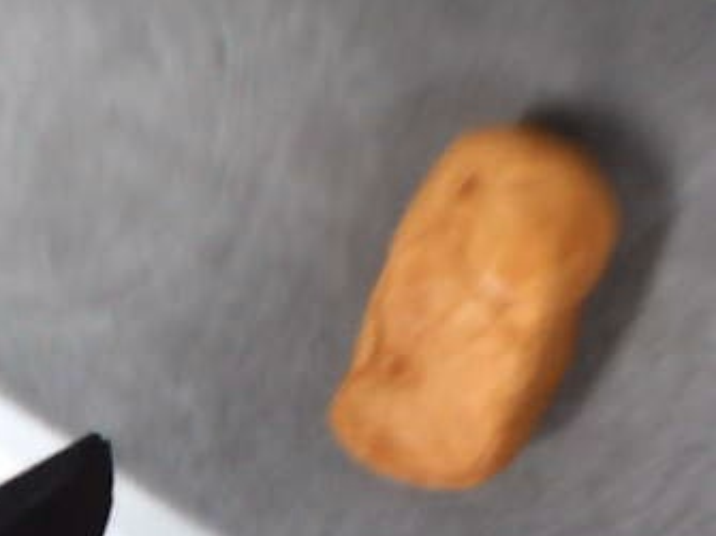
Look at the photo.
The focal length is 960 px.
**i need the depth for point [347, 419]
a: 10.8 centimetres b: 23.3 centimetres**
b

**closer one? point [496, 242] / point [381, 135]
a: point [496, 242] b: point [381, 135]**
a

**80 centimetres: is point [118, 257] farther than that from the camera?
a: Yes b: No**
b

**Of point [353, 421] and point [351, 95], which sits deeper in the scene?
a: point [351, 95] b: point [353, 421]**
a

**What distance separates point [539, 430] from the camera?
a: 25.5 centimetres b: 38.0 centimetres**
a

